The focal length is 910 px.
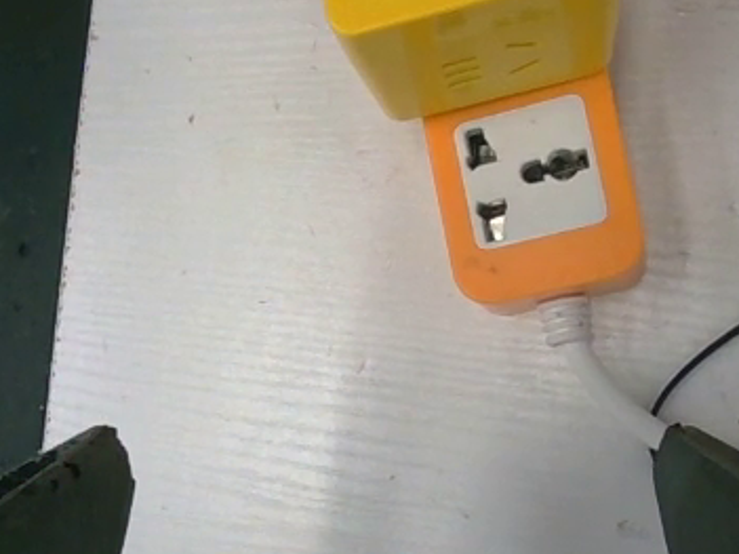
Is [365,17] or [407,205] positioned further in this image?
[407,205]

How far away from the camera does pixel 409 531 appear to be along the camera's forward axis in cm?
25.6

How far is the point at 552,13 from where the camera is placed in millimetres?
188

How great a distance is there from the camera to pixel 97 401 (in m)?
0.290

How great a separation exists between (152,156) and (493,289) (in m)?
0.127

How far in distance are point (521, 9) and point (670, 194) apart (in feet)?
0.291

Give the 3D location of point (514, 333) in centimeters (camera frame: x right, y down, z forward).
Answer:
(4.1, 1.6, 25.5)

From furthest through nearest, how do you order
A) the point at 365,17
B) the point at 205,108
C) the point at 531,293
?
the point at 205,108, the point at 531,293, the point at 365,17

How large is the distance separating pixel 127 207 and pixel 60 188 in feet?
0.089

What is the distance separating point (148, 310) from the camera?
0.948 ft

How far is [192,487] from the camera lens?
0.277 m

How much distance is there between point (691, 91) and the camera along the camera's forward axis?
0.250 meters

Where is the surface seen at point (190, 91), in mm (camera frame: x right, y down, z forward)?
(-56, -58, 294)

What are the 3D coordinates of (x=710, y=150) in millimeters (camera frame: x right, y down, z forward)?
(93, -34, 246)

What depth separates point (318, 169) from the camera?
0.278 m

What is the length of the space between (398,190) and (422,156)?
1.2cm

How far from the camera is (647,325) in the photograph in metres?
0.245

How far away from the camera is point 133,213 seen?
0.966 feet

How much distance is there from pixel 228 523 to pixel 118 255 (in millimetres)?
92

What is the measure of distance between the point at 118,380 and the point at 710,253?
0.182 m

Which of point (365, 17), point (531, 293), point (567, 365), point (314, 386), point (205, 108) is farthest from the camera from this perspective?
point (205, 108)

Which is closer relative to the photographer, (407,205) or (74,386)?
(407,205)

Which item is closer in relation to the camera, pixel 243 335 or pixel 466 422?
pixel 466 422
